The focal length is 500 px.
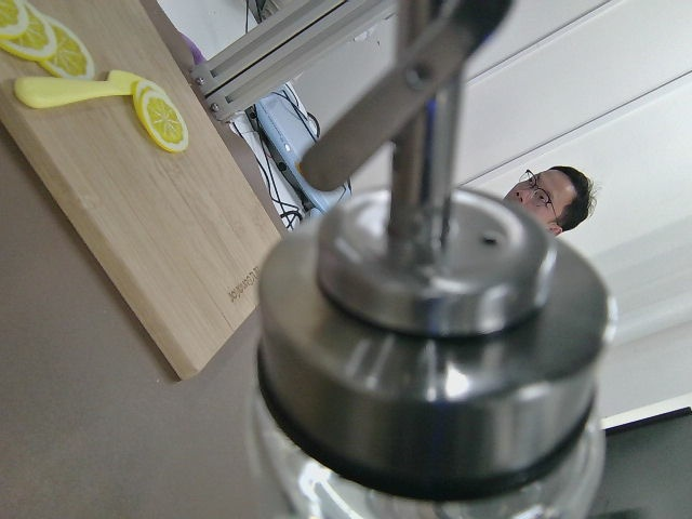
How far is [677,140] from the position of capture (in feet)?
7.148

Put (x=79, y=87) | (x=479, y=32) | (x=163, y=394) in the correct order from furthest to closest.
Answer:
1. (x=79, y=87)
2. (x=163, y=394)
3. (x=479, y=32)

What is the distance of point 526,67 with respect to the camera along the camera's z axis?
2221 millimetres

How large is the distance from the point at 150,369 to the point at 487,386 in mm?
278

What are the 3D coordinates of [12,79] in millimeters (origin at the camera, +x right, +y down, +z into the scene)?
(-221, -118, 328)

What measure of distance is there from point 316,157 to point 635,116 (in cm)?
248.8

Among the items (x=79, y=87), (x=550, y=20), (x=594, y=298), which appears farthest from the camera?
(x=550, y=20)

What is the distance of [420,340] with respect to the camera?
14.4 cm

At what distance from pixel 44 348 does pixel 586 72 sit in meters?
2.409

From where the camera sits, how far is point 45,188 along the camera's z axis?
0.334m

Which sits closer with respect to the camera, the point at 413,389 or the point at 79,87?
the point at 413,389

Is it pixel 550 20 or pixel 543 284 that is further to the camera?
pixel 550 20

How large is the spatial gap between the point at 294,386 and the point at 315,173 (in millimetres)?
63

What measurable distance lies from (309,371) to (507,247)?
2.88 inches

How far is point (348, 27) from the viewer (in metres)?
0.523

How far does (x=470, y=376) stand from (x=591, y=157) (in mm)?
2466

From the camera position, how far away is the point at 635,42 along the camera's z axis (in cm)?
209.7

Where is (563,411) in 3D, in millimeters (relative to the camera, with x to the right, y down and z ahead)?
(63, 45, 146)

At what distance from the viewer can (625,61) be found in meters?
2.129

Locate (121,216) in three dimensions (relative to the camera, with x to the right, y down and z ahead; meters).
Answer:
(-0.164, -0.030, 0.364)

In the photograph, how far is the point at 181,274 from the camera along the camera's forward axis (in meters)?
0.395

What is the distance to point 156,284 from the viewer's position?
0.366 m
